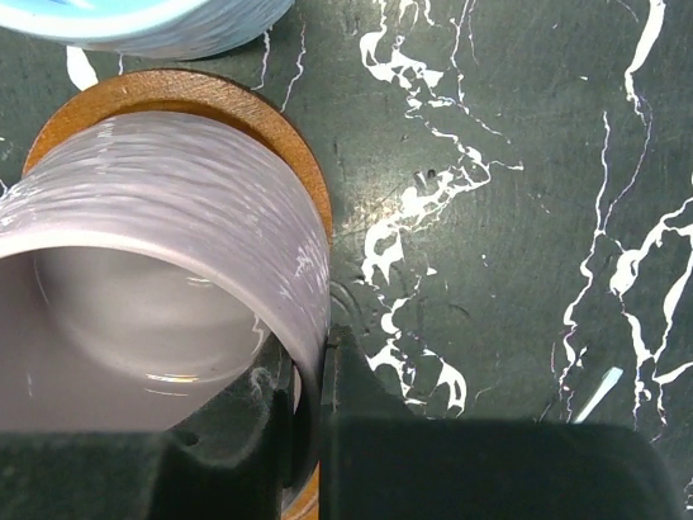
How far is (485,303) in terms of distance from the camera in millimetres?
233

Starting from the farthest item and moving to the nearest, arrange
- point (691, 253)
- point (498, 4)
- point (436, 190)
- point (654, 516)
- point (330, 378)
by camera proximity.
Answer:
point (691, 253) → point (436, 190) → point (498, 4) → point (330, 378) → point (654, 516)

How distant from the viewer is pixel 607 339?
24.6 centimetres

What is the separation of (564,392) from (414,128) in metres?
0.144

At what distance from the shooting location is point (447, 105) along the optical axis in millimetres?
201

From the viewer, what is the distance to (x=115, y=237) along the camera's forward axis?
0.096 m

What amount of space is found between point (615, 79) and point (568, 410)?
0.489 feet

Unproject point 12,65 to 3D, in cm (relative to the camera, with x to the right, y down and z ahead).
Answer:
(-11.1, -6.4, 18.1)

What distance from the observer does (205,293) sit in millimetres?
167

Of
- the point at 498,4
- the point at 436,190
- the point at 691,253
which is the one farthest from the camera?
the point at 691,253

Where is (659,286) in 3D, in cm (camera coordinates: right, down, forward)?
(13.6, 1.1, 23.9)

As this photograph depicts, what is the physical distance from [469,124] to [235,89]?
0.085m

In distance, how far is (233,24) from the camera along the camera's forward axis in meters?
0.127

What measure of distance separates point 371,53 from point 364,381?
0.130 m

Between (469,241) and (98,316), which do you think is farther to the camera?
(469,241)

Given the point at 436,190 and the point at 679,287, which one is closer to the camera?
the point at 436,190

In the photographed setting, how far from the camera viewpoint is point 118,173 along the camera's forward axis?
4.59 inches

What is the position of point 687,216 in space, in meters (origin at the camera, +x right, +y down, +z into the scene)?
(0.141, -0.018, 0.227)

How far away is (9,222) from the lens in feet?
0.333

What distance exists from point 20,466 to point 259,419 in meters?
0.052

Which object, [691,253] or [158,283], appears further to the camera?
[691,253]

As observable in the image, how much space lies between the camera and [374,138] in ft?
0.664

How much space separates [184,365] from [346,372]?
0.086 m
